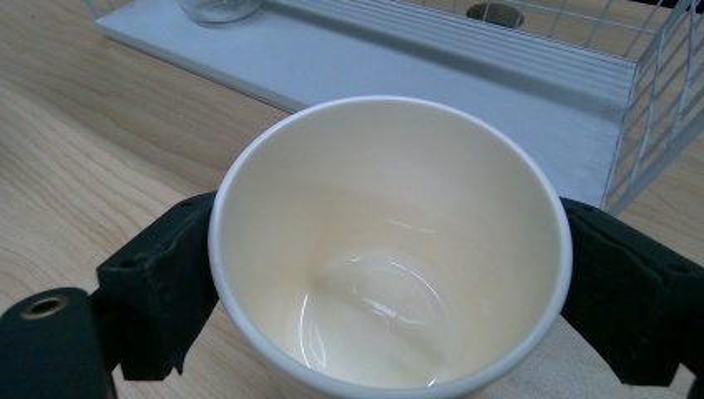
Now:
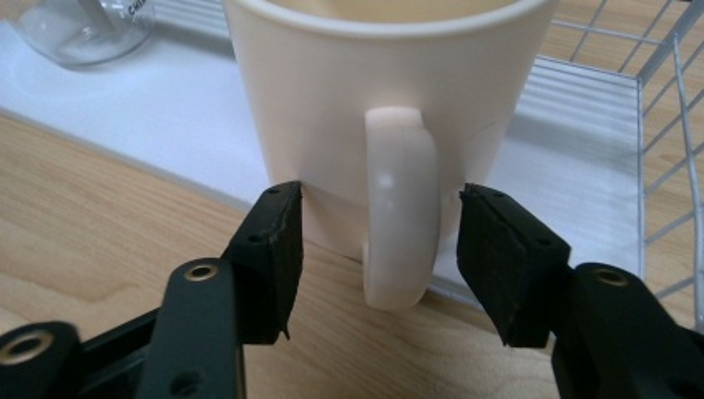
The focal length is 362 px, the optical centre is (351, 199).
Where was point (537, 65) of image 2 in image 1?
[556, 47]
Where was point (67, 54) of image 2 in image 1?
[201, 14]
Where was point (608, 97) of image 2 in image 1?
[609, 72]
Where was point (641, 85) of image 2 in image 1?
[639, 67]
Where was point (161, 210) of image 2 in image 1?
[265, 122]
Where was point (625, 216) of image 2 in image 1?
[605, 147]
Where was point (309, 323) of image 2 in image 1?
hidden
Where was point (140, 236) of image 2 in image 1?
[250, 136]
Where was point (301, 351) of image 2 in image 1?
hidden
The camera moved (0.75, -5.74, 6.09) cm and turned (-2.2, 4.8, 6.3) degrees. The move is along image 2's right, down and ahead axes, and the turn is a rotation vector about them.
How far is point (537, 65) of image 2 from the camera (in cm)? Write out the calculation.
Same point in image 1: (556, 47)
Lens distortion: small
Without the rotation = (556, 47) rotated by (2.2, -4.8, -6.3) degrees = (503, 17)
Parallax in y = 17 - 65 = -48 px
Pixels from centre = 17 - 199 = -182 px
Depth = (focal length * move down - pixels from centre * move ahead) / parallax = (362 * (-5.74) - (-182) * 6.09) / (-48) = (-2077.88 - (-1108.38)) / (-48) = -969.5 / (-48) = 20.2 cm
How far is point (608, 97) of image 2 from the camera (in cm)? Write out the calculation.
Same point in image 1: (609, 72)
Lens distortion: small
Without the rotation = (609, 72) rotated by (2.2, -4.8, -6.3) degrees = (554, 38)
Parallax in y = 38 - 97 = -59 px
Pixels from centre = 38 - 199 = -161 px
Depth = (focal length * move down - pixels from centre * move ahead) / parallax = (362 * (-5.74) - (-161) * 6.09) / (-59) = (-2077.88 - (-980.49)) / (-59) = -1097.39 / (-59) = 18.6 cm
